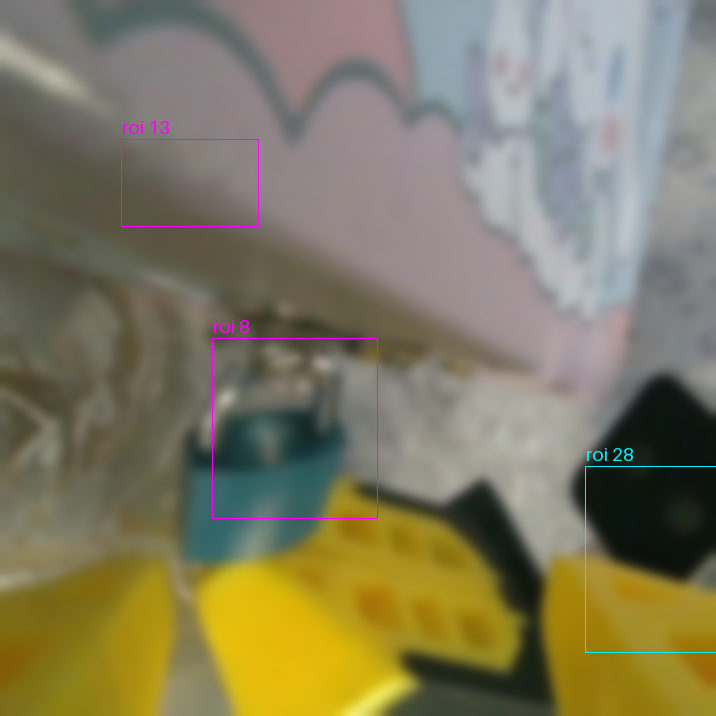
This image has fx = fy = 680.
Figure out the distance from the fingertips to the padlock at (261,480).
2.4 centimetres
